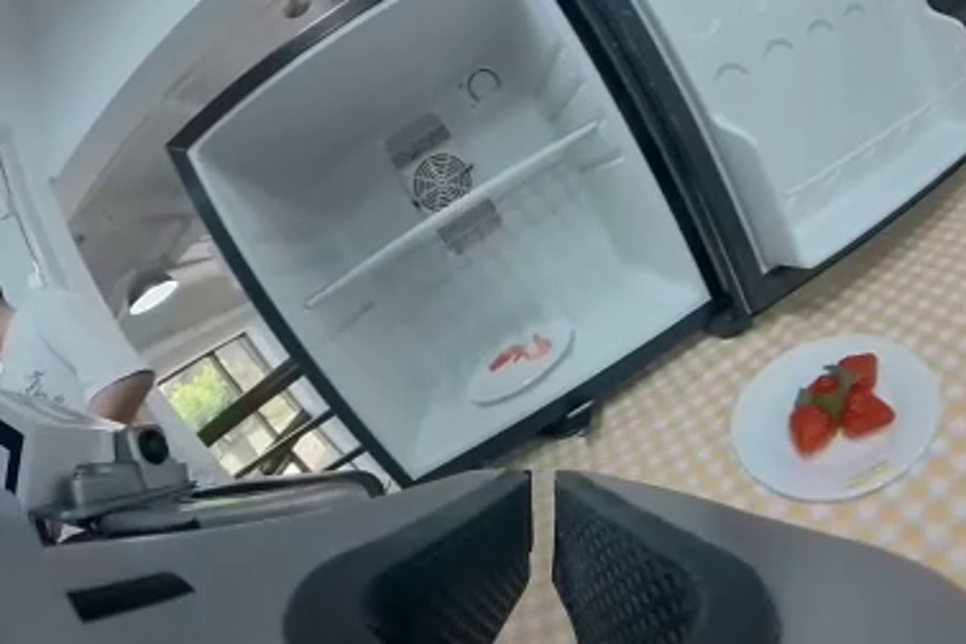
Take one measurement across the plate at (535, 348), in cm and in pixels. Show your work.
Actual size ≈ 15.7 cm
Edge pixels: (470, 393), (572, 325)
Size in the image = √((572 − 470)² + (393 − 325)²) = 123 px
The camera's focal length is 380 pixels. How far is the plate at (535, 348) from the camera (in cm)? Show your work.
Distance = focal length × actual size / size in the image = 380 × 15.7 / 123 = 48.5 cm
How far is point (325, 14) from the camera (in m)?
0.290
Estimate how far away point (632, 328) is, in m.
0.421
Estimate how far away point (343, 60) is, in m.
0.333
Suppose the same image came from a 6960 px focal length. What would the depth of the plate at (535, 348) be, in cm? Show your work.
Distance = focal length × actual size / size in the image = 6960 × 15.7 / 123 = 888.4 cm
